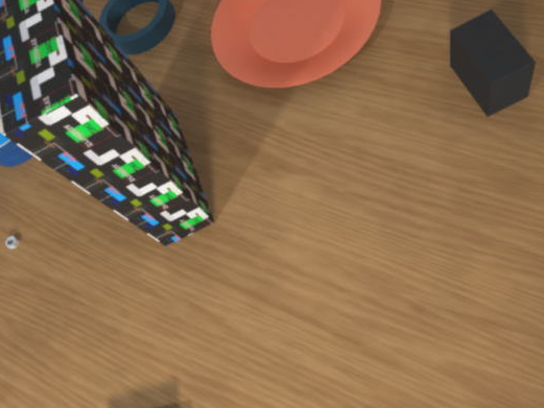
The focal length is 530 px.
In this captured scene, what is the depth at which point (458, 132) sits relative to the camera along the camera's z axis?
20.52 inches

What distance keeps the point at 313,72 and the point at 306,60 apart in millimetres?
31

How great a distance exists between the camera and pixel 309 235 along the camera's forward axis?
52.5cm

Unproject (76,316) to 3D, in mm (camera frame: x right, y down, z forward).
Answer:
(-208, 121, 568)

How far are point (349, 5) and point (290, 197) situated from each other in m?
0.244

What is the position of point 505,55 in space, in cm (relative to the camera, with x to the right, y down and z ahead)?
(21.1, -13.3, 47.7)

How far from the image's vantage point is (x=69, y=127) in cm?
38.3

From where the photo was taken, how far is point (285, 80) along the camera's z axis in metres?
0.591

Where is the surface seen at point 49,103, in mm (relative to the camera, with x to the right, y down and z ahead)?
(-151, -68, 366)

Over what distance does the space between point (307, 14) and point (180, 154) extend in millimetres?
235

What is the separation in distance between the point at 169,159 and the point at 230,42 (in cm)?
20.7

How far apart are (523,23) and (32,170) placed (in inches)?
23.28

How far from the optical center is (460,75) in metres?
0.535

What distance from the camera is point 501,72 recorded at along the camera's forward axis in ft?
1.549

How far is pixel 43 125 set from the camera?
0.373 meters

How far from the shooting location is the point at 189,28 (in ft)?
2.269

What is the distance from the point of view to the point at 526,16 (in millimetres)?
551
